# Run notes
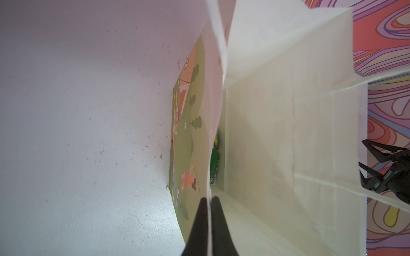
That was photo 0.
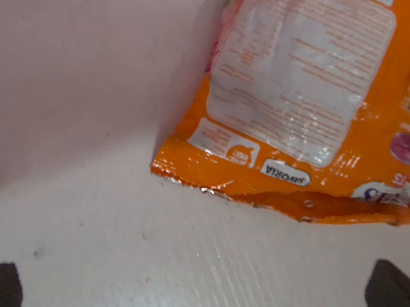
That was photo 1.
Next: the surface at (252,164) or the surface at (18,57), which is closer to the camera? The surface at (252,164) and the surface at (18,57) differ in depth, and the closer of them is the surface at (18,57).
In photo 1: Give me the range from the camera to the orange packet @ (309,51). The z-distance from the camera to the orange packet @ (309,51) is 12.9 cm.
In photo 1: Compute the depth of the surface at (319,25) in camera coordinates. The surface at (319,25) is at a depth of 12.7 cm.
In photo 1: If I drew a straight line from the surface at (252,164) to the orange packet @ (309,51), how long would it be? The segment joining the surface at (252,164) and the orange packet @ (309,51) has a length of 4.6 cm.
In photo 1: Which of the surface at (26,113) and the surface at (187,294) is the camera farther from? Comparing the surface at (26,113) with the surface at (187,294), the object at greater depth is the surface at (187,294).
